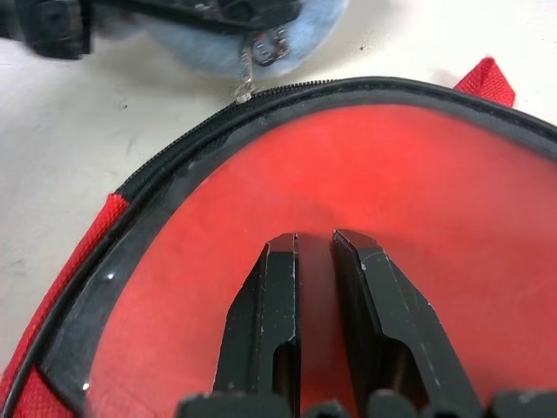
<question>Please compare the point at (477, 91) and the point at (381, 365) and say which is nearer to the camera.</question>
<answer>the point at (381, 365)</answer>
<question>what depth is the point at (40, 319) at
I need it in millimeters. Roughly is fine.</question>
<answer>90 mm</answer>
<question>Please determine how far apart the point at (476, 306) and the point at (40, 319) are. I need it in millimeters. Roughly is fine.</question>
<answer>119 mm</answer>
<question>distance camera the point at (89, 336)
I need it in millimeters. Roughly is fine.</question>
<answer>94 mm</answer>
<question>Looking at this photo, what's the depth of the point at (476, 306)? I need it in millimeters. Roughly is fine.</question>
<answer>95 mm</answer>
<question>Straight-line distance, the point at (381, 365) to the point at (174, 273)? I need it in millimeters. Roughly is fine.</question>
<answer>63 mm</answer>
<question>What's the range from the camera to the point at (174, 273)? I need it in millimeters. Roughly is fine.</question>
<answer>101 mm</answer>
